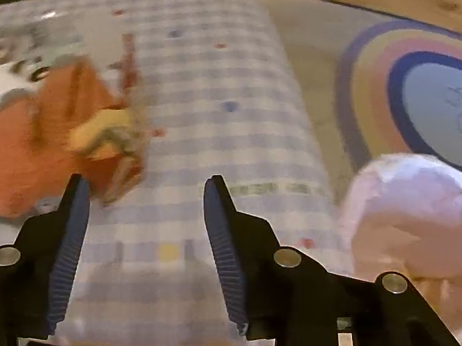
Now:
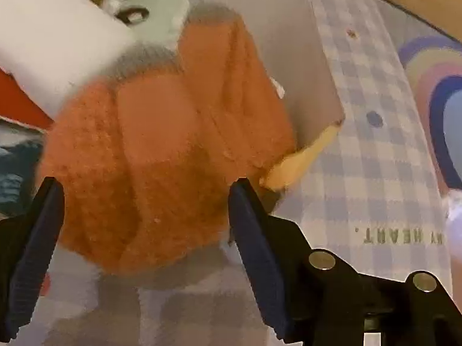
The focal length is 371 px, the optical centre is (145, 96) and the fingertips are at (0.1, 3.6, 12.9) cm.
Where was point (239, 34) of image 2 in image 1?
[82, 70]
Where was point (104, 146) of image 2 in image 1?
out of view
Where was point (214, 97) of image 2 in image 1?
[59, 113]
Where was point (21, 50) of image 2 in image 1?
out of view
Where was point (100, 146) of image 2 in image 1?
out of view
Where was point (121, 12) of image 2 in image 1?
[34, 73]
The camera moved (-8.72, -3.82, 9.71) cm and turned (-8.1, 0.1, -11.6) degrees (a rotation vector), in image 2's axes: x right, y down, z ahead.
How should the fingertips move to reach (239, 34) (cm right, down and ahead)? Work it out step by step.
In image 1: (82, 70)
Lens distortion: small
With the camera's turn undone = (82, 70) rotated by (8.1, -0.1, 11.6) degrees = (92, 4)
Shift in x = 92 - 239 = -147 px
Pixels from centre = 92 - 145 = -53 px
Depth = (focal length * move right - pixels from centre * move ahead) / shift = (371 * (-8.72) - (-53) * 9.71) / (-147) = (-3235.12 - (-514.63)) / (-147) = -2720.49 / (-147) = 18.5 cm
Right of the camera ≈ 4.8 cm
Down from the camera ≈ -3.2 cm
Offset = (right, down, depth) - fingertips = (4.8, -3.2, 18.5) - (0.1, 3.6, 12.9) = (4.7, -6.8, 5.6) cm
Is that point where the fingertips would close? no
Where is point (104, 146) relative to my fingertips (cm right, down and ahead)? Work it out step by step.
In image 1: out of view, so can't triangulate
Depth ≈ 13.6 cm
Right of the camera = (x - centre x) * depth / focal length = (104 - 145) * 13.6 / 371 = -1.5 cm
Down from the camera = (y - centre y) * depth / focal length = (146 - 96) * 13.6 / 371 = 1.8 cm
Offset = (right, down, depth) - fingertips = (-1.5, 1.8, 13.6) - (0.1, 3.6, 12.9) = (-1.6, -1.8, 0.7) cm
Is that point where the fingertips would close? maybe
